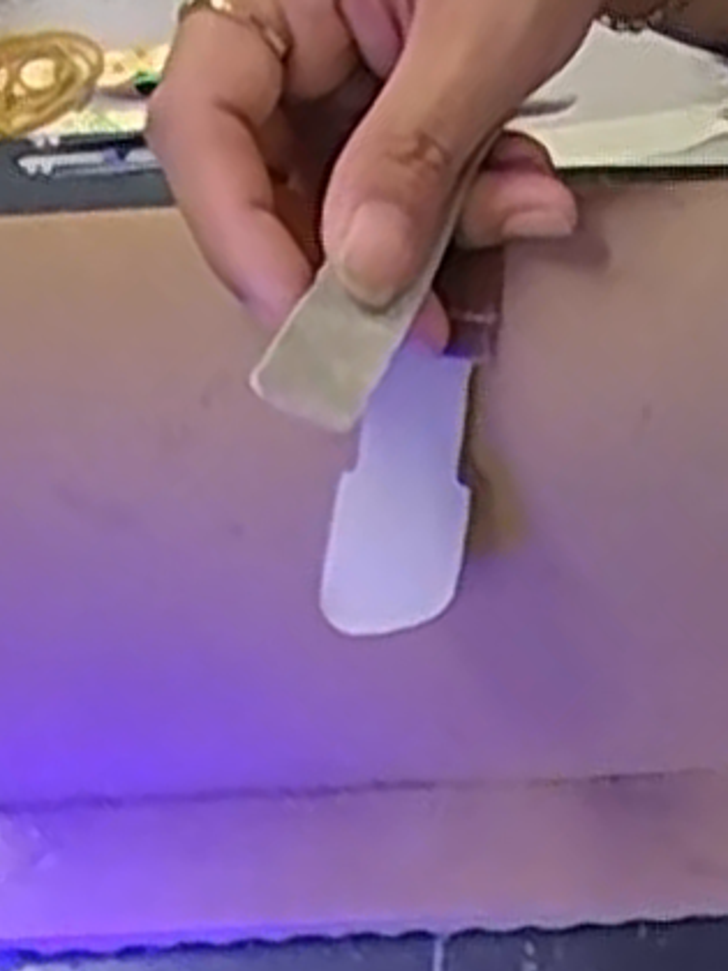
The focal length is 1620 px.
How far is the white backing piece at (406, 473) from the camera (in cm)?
30.0
